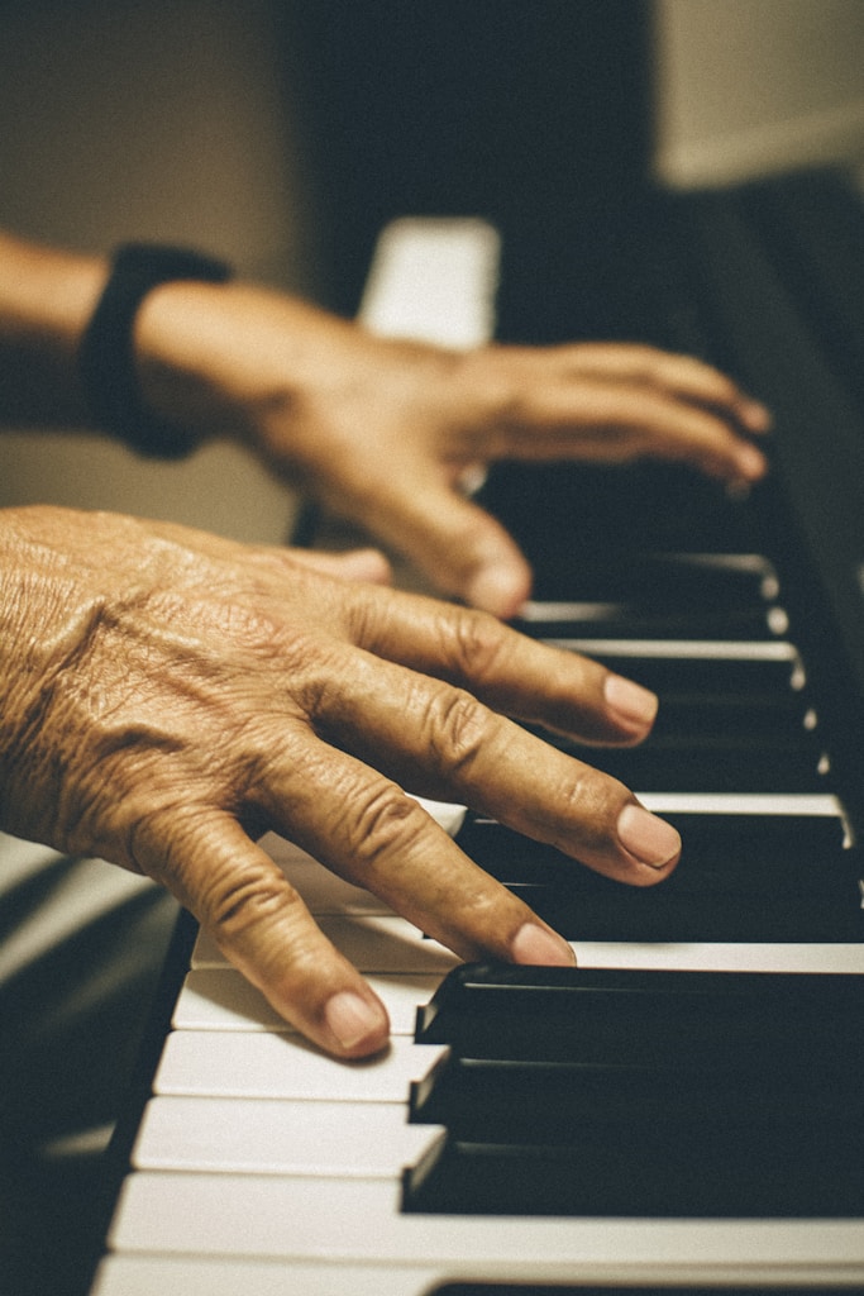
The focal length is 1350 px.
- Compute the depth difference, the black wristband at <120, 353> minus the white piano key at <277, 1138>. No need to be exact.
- By about 20 cm.
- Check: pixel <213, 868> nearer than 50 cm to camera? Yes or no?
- Yes.
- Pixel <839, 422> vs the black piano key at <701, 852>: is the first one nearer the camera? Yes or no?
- No.
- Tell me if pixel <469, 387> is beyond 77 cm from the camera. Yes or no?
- No.
